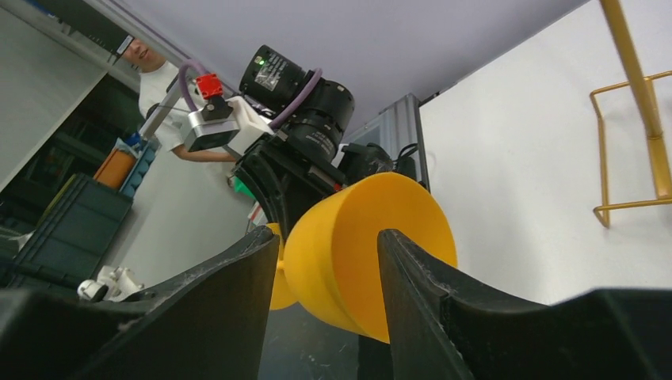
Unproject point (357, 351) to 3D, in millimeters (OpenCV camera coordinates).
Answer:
(35, 244, 507)

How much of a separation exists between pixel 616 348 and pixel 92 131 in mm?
3243

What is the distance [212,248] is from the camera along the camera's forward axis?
8.082ft

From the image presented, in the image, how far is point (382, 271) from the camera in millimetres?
133

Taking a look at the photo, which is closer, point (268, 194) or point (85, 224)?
point (268, 194)

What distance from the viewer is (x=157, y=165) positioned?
2.441 m

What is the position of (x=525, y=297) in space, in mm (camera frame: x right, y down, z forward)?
(217, 123, 382)

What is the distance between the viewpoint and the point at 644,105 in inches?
11.83

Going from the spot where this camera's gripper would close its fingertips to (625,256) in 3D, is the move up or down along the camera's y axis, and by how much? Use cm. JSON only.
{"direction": "down", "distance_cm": 4.9}

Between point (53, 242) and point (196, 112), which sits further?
point (53, 242)

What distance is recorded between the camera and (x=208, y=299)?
0.069 meters

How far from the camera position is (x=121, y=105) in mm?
2859

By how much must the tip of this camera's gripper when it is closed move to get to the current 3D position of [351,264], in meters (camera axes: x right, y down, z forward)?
(0.011, 0.016, 0.005)

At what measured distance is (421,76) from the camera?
2.379ft

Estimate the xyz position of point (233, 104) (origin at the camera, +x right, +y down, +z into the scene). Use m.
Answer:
(-0.089, -0.074, 0.304)

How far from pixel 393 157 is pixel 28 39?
3.025 meters

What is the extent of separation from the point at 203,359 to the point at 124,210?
91.01 inches

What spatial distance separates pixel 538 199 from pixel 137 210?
2.298 m

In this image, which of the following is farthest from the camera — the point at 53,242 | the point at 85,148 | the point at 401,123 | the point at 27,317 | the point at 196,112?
the point at 85,148

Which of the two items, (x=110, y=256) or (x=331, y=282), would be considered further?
(x=110, y=256)

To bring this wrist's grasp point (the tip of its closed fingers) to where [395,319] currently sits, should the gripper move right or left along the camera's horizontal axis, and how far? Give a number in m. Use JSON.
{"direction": "right", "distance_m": 0.022}

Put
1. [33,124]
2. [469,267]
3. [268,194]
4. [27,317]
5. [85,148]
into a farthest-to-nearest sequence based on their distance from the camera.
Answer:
1. [85,148]
2. [33,124]
3. [469,267]
4. [268,194]
5. [27,317]

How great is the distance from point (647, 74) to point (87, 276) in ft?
7.385

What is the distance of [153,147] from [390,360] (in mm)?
2574

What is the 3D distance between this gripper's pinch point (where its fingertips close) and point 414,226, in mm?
51

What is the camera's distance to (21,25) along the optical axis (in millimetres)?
2402

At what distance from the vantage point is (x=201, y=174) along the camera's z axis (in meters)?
2.699
